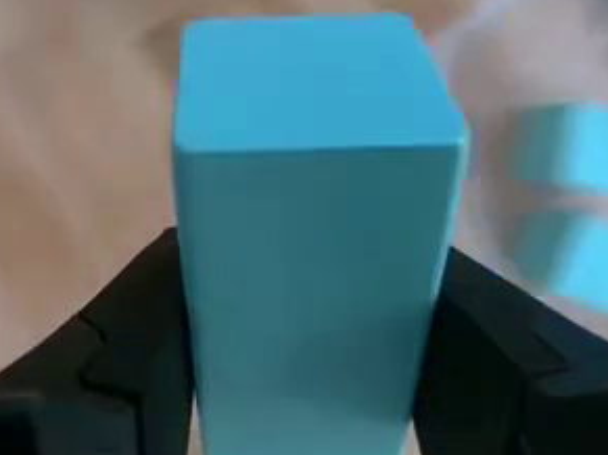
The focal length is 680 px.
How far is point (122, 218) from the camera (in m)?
0.252
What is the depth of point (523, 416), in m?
0.061
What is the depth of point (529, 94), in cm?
28.1
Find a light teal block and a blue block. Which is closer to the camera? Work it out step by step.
Light teal block: at (577, 251), depth ≈ 24.1 cm
Blue block: at (322, 134), depth ≈ 7.1 cm
Comparison: 7.1 < 24.1
Answer: blue block
